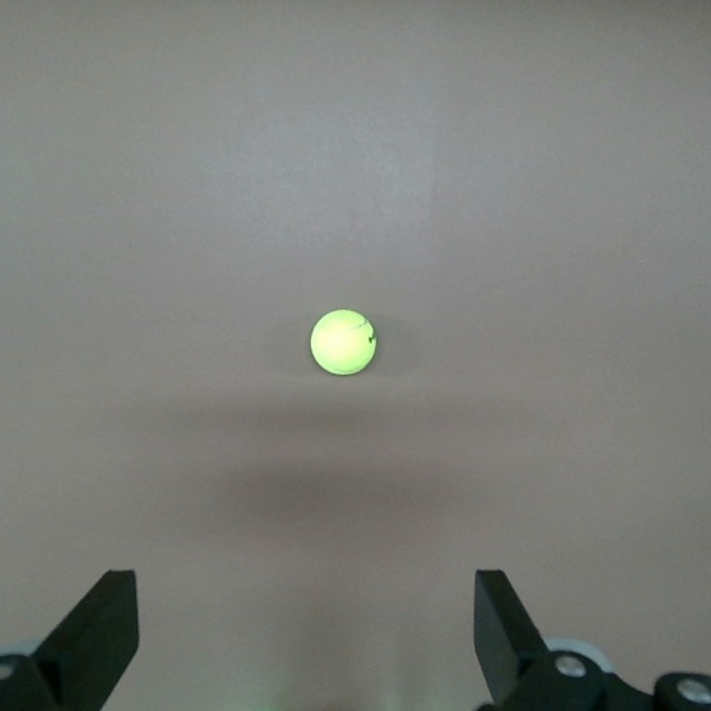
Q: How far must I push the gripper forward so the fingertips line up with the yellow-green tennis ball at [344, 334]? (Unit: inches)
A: That'd be 15.2 in.
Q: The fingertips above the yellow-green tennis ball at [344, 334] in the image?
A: No.
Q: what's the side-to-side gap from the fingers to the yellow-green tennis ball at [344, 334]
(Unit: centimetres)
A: Looks like 1.0 cm to the right.
